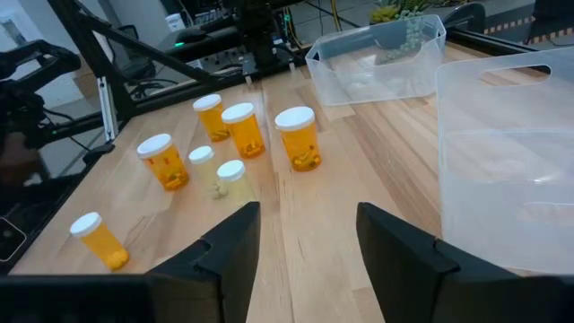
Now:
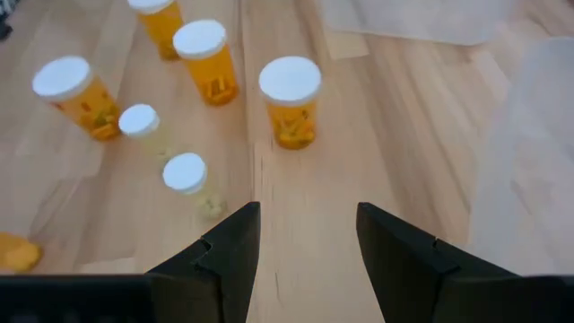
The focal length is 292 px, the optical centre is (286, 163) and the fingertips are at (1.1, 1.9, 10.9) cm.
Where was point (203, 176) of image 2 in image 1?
[241, 170]
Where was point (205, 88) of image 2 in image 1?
[242, 148]
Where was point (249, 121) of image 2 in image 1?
[274, 163]
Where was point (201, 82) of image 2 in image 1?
[240, 146]
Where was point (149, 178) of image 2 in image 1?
[204, 204]
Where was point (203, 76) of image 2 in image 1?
[240, 140]
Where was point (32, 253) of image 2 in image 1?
[124, 256]
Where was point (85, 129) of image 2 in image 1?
[162, 183]
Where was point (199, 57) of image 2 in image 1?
[236, 121]
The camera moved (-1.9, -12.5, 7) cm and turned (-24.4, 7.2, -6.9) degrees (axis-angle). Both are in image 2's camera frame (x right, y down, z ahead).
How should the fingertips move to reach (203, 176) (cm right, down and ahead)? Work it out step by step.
Same point in image 1: (241, 170)
Lens distortion: small
With the camera's turn undone = (241, 170) rotated by (24.4, -7.2, 6.9) degrees = (204, 28)
Disparity in y = 28 - 176 = -148 px
Pixels from centre = 28 - 163 = -135 px
Depth = (focal length * move down - pixels from centre * move ahead) / disparity = (292 * (-12.5) - (-135) * 7) / (-148) = (-3650 - (-945)) / (-148) = -2705 / (-148) = 18.3 cm
Right of the camera = (x - centre x) * depth / focal length = (203 - 286) * 18.3 / 292 = -5.2 cm
Down from the camera = (y - centre y) * depth / focal length = (176 - 163) * 18.3 / 292 = 0.8 cm
From the fingertips = (right, down, depth) - fingertips = (-5.2, 0.8, 18.3) - (1.1, 1.9, 10.9) = (-6.3, -1.1, 7.4) cm
Is that point where the fingertips would close? no
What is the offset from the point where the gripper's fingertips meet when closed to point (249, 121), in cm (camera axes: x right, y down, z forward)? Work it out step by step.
Same point in image 1: (274, 163)
Lens distortion: small
With the camera's turn undone = (274, 163) rotated by (24.4, -7.2, 6.9) degrees = (242, 26)
Disparity in y = 26 - 121 = -95 px
Pixels from centre = 26 - 163 = -137 px
Depth = (focal length * move down - pixels from centre * move ahead) / disparity = (292 * (-12.5) - (-137) * 7) / (-95) = (-3650 - (-959)) / (-95) = -2691 / (-95) = 28.3 cm
Right of the camera = (x - centre x) * depth / focal length = (249 - 286) * 28.3 / 292 = -3.6 cm
Down from the camera = (y - centre y) * depth / focal length = (121 - 163) * 28.3 / 292 = -4.1 cm
From the fingertips = (right, down, depth) - fingertips = (-3.6, -4.1, 28.3) - (1.1, 1.9, 10.9) = (-4.7, -6.0, 17.4) cm
Is that point where the fingertips would close? no
